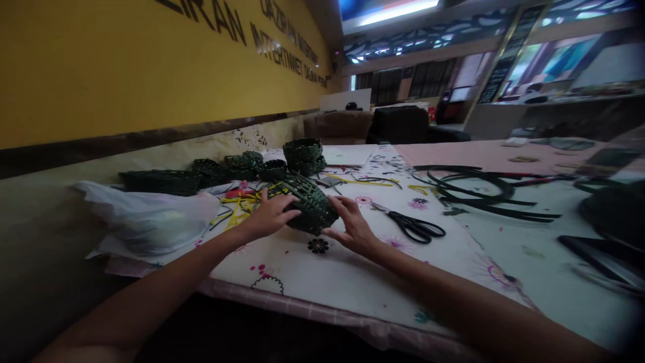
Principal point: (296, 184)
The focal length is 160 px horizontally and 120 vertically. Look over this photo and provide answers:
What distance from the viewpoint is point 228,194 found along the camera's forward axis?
0.68 m

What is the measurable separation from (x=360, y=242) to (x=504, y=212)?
0.48 m

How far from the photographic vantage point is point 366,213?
1.545 ft

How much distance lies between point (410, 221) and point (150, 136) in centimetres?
258.2

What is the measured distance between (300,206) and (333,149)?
889 mm

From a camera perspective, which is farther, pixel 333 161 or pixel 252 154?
pixel 252 154

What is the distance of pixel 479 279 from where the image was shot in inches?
10.74

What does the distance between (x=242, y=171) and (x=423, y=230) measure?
2.337 feet

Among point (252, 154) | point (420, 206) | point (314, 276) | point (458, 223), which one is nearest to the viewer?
point (314, 276)

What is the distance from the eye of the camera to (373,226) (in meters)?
0.42

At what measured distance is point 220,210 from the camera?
0.58 meters

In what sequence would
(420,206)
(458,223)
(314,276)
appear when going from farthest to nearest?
(420,206) → (458,223) → (314,276)

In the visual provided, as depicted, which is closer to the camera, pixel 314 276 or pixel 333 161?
pixel 314 276

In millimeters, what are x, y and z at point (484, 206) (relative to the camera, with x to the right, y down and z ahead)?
(533, 82, 445)

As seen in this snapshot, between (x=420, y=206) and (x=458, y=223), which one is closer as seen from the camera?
(x=458, y=223)

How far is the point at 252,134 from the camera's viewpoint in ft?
3.73

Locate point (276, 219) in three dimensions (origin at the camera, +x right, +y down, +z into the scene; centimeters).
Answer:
(-3.7, 8.1, 27.2)

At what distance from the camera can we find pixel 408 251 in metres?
0.34

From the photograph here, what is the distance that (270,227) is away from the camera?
26.4 cm

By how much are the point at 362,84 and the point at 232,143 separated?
16.731 ft

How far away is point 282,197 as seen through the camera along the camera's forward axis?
29.6 cm

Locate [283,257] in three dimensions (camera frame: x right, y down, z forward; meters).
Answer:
(-0.035, 0.222, 0.362)

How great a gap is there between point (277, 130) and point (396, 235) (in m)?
1.47
